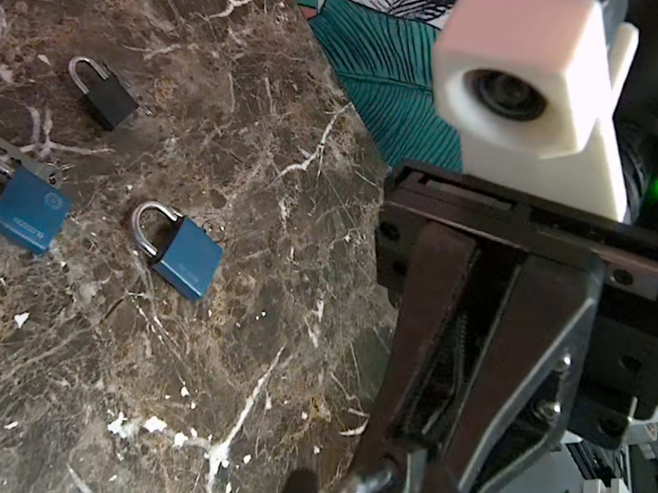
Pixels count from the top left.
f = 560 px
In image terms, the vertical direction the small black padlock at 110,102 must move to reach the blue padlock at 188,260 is down.
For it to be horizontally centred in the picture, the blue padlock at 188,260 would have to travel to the right.
